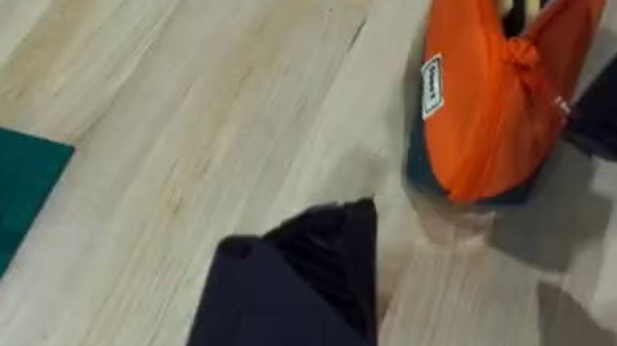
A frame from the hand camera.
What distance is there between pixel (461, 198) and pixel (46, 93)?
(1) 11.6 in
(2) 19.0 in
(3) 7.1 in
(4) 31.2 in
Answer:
(1) 11.6 in
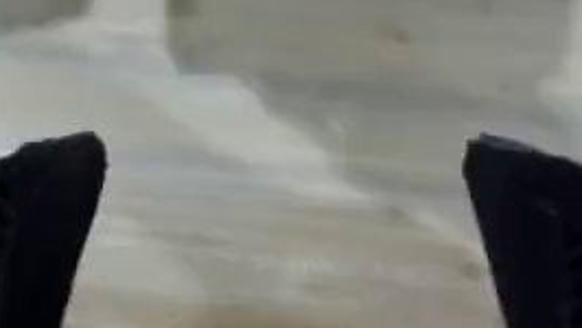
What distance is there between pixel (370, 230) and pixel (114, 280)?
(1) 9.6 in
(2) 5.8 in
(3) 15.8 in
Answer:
(2) 5.8 in
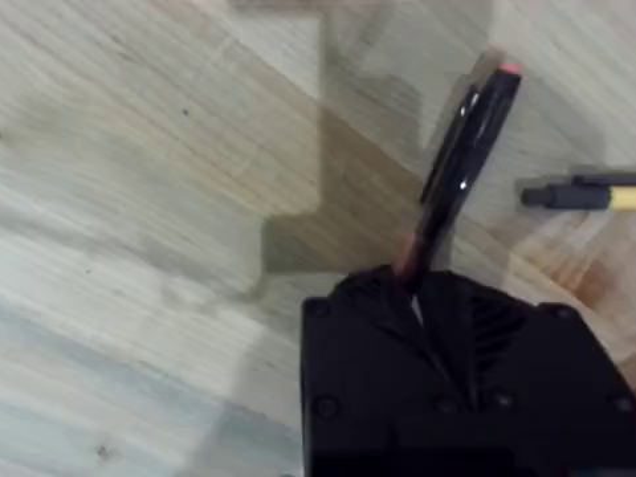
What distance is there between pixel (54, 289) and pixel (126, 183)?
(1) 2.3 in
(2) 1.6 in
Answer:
(1) 2.3 in
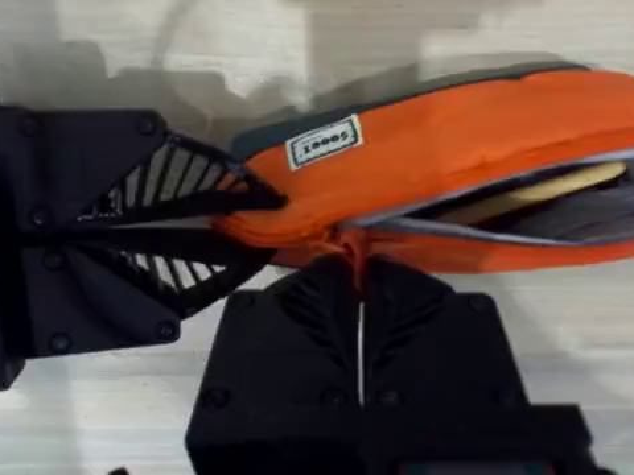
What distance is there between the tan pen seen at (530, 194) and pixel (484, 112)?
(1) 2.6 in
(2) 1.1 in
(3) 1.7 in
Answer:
(1) 2.6 in
